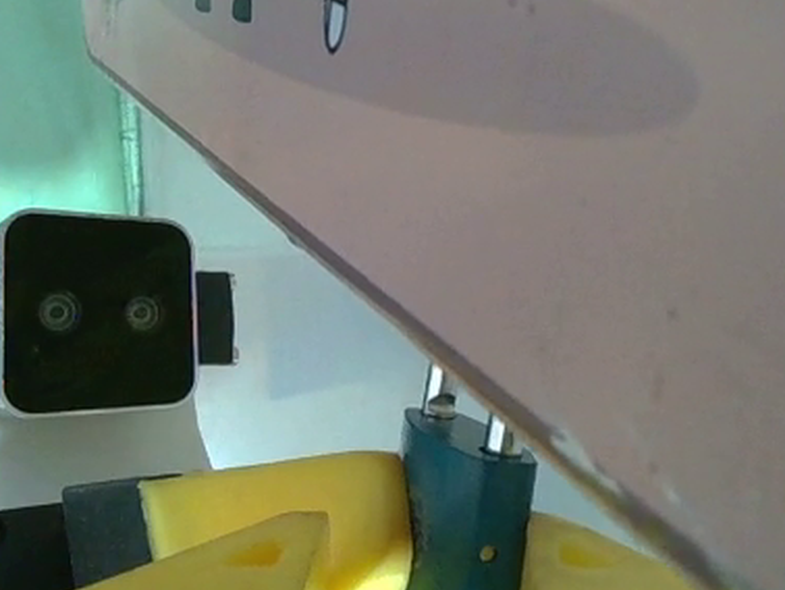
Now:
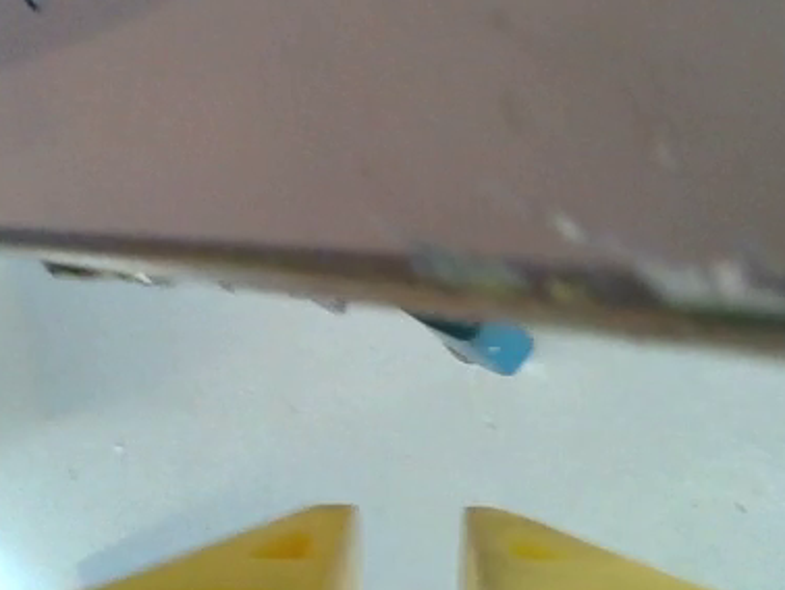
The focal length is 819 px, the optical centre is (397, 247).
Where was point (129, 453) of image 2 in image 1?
hidden
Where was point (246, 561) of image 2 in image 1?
on the gripper
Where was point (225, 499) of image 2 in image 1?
out of view
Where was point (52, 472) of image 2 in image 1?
hidden
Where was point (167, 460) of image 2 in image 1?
hidden
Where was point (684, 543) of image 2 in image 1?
out of view
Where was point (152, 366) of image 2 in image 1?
hidden
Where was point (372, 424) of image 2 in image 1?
out of view
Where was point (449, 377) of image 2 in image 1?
out of view
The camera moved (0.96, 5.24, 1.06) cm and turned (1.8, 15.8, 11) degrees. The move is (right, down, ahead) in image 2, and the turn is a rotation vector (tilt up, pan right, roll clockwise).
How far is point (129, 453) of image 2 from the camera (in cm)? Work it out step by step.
Same point in image 1: hidden, so can't triangulate
Estimated depth: about 27.2 cm
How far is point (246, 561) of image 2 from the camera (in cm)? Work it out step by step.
Same point in image 1: it moves with the camera, so can't triangulate
Estimated depth: about 7.4 cm
